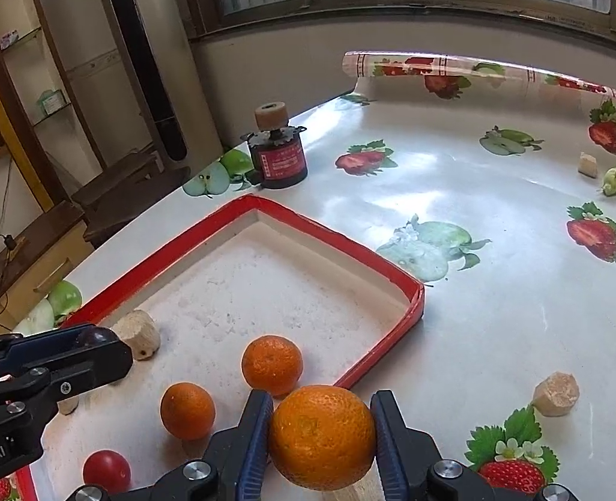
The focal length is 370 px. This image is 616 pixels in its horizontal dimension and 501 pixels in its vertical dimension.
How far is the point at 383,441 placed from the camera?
0.301 feet

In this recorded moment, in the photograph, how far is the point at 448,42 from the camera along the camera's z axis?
3.640 ft

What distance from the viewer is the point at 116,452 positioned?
7.05 inches

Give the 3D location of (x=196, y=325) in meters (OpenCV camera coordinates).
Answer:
(-0.086, 0.056, 0.273)

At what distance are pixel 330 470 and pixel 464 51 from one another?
1379mm

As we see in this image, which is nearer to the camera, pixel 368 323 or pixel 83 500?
pixel 83 500

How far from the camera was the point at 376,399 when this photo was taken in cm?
11.0

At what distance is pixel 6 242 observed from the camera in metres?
1.396

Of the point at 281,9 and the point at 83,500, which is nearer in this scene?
the point at 83,500

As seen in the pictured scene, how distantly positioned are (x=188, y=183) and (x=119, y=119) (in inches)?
73.38

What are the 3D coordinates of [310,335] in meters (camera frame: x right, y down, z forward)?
(0.002, 0.057, 0.245)

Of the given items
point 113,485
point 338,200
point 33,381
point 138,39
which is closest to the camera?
point 33,381

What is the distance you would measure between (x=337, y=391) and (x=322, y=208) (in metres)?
0.270

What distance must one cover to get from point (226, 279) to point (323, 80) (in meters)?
1.494

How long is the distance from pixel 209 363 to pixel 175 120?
184.5cm

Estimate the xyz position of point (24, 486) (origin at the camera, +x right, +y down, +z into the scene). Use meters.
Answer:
(-0.200, 0.150, 0.158)

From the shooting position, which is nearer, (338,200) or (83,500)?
(83,500)

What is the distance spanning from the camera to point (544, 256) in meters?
0.260

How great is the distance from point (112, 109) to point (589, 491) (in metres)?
2.325

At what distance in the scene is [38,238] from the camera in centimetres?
150.8

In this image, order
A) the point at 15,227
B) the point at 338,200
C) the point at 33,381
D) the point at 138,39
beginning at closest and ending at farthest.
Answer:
the point at 33,381, the point at 338,200, the point at 138,39, the point at 15,227

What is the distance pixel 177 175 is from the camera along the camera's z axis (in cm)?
122.3

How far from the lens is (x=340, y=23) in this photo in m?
1.317
